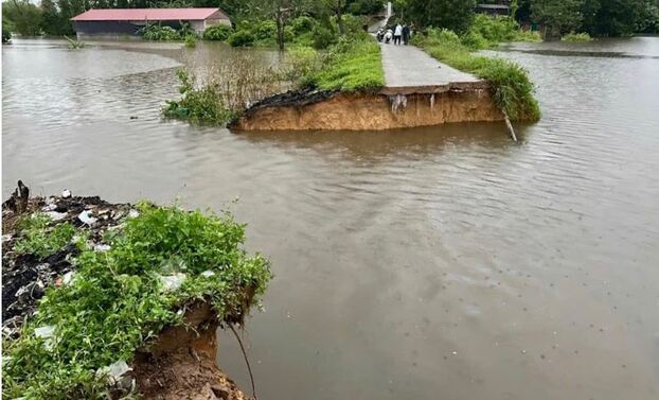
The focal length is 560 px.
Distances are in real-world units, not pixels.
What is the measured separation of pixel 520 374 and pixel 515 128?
967 centimetres

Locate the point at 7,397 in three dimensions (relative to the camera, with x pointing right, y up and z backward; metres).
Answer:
(-1.64, -1.00, -2.87)

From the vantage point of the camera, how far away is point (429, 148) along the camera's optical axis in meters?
11.5

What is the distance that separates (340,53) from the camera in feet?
73.8

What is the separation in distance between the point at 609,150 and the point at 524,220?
4945 millimetres

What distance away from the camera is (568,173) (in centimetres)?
970

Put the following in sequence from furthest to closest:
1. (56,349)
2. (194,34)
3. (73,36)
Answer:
(73,36)
(194,34)
(56,349)

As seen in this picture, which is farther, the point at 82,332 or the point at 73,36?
the point at 73,36

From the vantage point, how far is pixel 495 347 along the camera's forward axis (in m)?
4.74

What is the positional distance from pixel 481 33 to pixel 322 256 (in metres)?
41.6

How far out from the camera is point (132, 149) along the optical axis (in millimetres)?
11641

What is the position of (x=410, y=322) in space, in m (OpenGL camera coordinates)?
(0.73, -1.10, -5.11)

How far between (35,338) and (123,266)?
71 centimetres

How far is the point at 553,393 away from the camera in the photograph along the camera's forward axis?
4.24 meters

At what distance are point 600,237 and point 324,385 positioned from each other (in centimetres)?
441

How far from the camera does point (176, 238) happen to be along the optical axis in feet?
13.0

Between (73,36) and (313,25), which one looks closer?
(313,25)

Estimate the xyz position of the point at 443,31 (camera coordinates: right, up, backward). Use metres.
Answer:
(6.25, 9.24, -30.92)

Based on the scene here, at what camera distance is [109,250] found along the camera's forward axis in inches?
152

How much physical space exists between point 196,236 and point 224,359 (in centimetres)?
122

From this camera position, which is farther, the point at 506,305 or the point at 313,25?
the point at 313,25

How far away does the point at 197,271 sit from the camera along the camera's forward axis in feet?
12.7

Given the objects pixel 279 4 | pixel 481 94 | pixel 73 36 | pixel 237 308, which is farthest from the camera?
pixel 73 36
